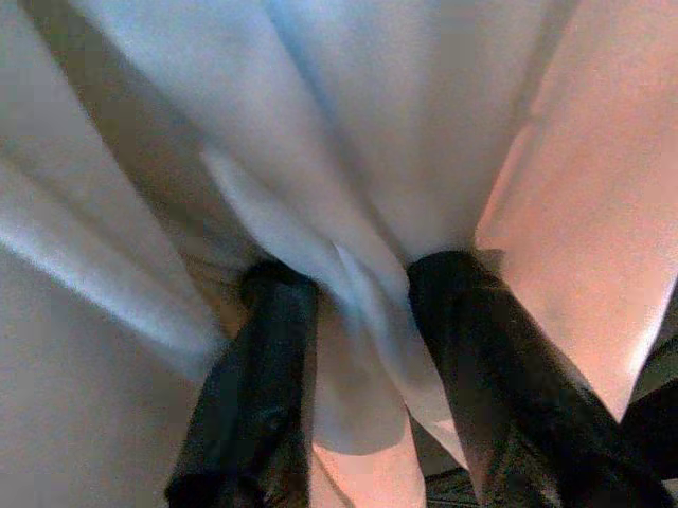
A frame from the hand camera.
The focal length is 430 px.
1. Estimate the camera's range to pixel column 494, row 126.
Depth: 6.7 centimetres.
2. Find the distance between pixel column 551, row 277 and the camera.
Close to 9.1 centimetres.
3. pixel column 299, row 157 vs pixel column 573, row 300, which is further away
pixel column 573, row 300
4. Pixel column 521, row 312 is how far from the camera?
I'd say 6.8 centimetres.
